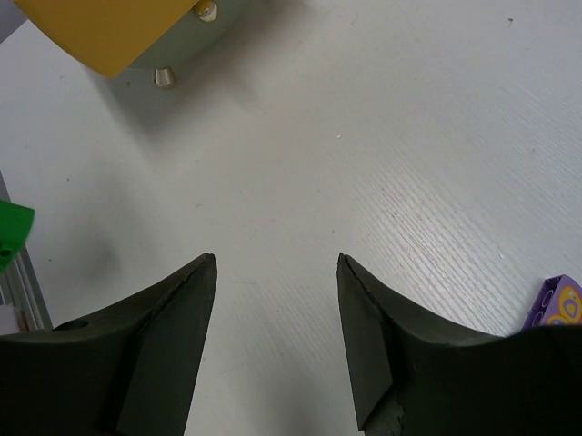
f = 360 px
> Hit the purple lego at pixel x=558, y=302 from its left side, as seen in the image: would it move toward the picture's middle?
No.
> If I tell someone standing where the camera is to look right of the green lego at pixel x=16, y=218 to find the purple lego at pixel x=558, y=302, is that correct advice?
Yes.
